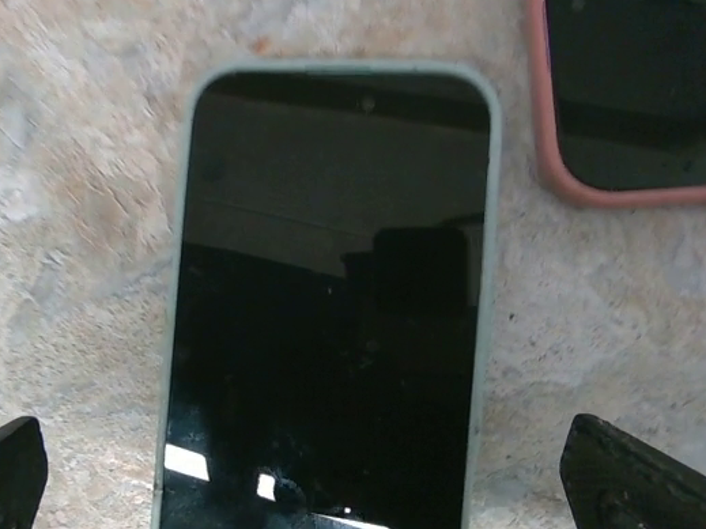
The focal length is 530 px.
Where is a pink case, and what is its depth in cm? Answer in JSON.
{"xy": [557, 177], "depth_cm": 11.4}
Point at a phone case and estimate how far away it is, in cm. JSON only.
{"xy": [348, 67], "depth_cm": 12.3}
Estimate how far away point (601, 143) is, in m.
0.112
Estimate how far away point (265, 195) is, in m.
0.126
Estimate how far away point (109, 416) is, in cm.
14.1
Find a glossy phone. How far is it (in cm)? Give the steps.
Position in the image: (331, 309)
Edges: (170, 310), (487, 334)
Span in pixels = sqrt((487 - 170)**2 + (334 - 310)**2) = 318 px
Actual span ~ 7.3 cm
Depth = focal length * actual span / span in pixels = 530 * 7.3 / 318 = 12.2 cm
